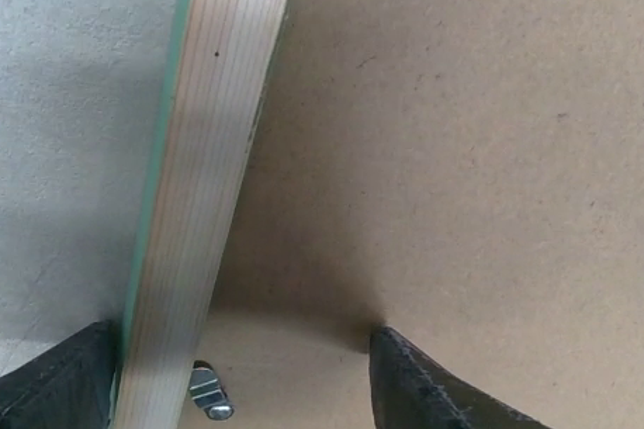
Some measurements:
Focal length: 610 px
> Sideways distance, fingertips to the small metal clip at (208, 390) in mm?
left by 7 mm
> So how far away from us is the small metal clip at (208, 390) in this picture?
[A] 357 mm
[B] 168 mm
[B] 168 mm
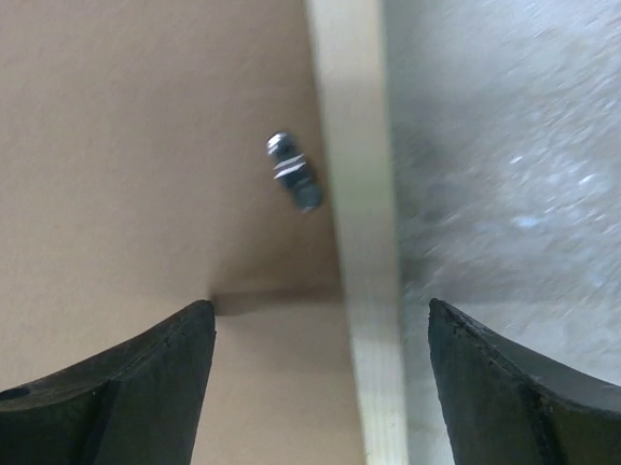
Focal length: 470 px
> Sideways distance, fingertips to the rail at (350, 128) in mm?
right by 10 mm
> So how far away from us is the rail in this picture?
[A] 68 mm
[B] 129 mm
[B] 129 mm
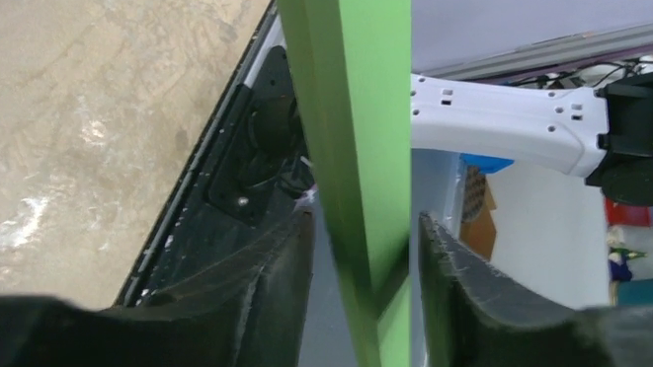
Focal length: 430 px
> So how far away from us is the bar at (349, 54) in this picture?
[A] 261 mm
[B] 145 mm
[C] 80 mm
[C] 80 mm
